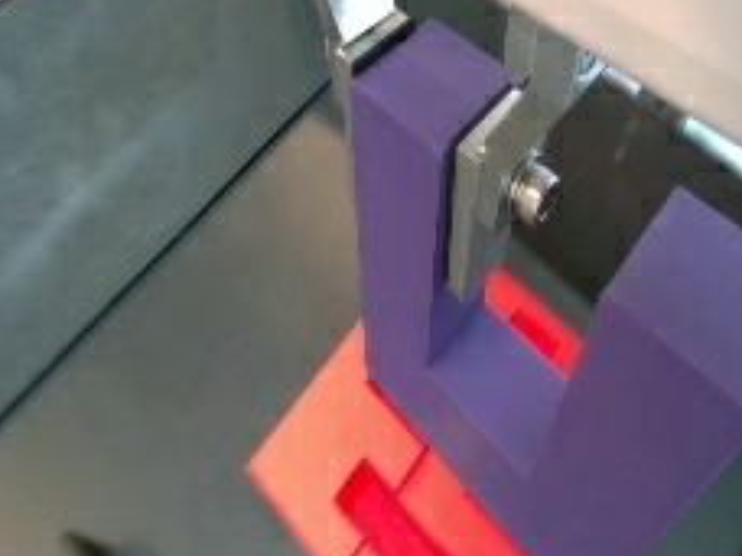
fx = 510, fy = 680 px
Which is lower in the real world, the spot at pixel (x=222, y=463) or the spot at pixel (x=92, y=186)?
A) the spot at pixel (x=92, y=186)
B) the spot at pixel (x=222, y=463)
B
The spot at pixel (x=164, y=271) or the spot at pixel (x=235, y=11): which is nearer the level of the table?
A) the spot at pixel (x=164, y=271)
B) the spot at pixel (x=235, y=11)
A
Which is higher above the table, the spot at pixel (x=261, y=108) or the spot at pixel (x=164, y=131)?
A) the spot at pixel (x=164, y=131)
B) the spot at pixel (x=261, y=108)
A
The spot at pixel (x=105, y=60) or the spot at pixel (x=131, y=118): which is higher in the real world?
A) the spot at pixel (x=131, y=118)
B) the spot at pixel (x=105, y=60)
B
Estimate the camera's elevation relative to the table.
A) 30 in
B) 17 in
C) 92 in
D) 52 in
B
